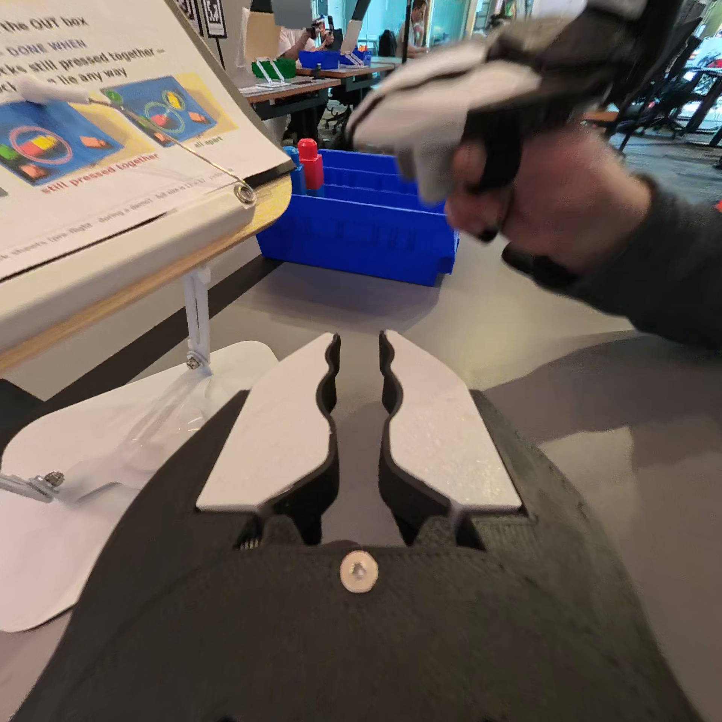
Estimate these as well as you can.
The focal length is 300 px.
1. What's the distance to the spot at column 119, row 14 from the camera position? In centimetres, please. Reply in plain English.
The spot at column 119, row 14 is at a depth of 16.3 cm.
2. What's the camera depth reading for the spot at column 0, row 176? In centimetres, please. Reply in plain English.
Looking through the camera, the spot at column 0, row 176 is about 11.9 cm away.
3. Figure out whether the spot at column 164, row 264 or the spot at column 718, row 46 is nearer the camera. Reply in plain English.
The spot at column 718, row 46 and the spot at column 164, row 264 differ in depth, and the closer of them is the spot at column 164, row 264.
